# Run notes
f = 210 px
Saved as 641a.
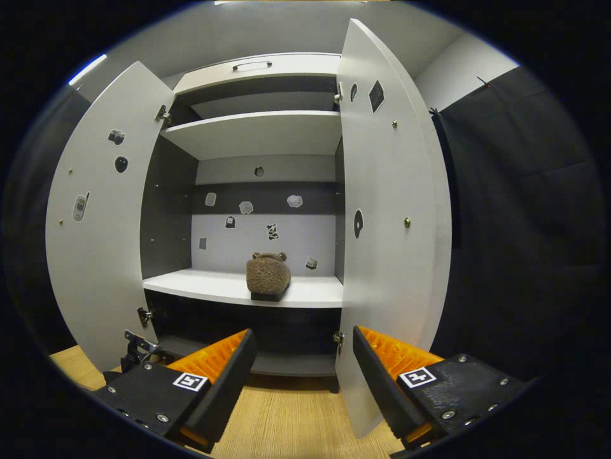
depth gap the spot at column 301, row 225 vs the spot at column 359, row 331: 525 mm
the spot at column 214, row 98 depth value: 494 mm
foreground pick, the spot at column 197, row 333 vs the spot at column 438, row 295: The spot at column 438, row 295
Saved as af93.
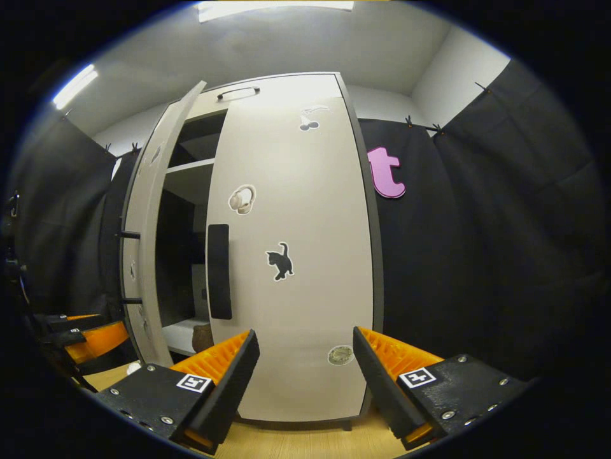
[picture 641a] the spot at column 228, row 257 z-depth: 649 mm
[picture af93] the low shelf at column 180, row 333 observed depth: 400 mm
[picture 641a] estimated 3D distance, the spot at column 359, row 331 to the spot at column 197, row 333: 552 mm
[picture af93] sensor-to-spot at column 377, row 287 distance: 282 mm
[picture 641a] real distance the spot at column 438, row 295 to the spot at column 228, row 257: 648 mm
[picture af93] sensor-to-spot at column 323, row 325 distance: 273 mm
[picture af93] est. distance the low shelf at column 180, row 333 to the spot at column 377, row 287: 508 mm
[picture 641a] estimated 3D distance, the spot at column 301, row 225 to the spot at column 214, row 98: 590 mm
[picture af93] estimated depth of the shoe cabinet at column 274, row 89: 425 mm
